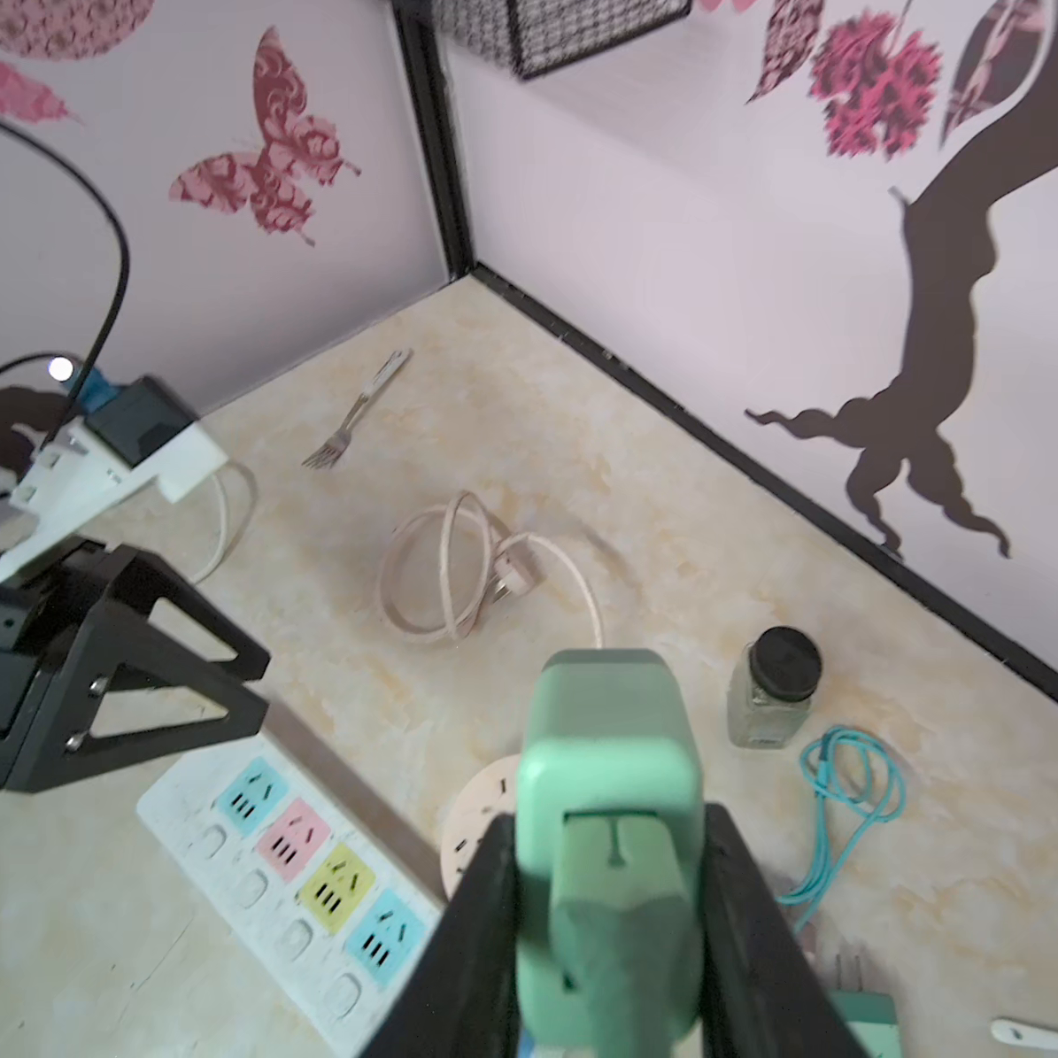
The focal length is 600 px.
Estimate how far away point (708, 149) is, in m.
0.487
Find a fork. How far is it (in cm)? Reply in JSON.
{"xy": [323, 458], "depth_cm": 59.4}
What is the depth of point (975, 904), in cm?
38.5
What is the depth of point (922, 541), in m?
0.532
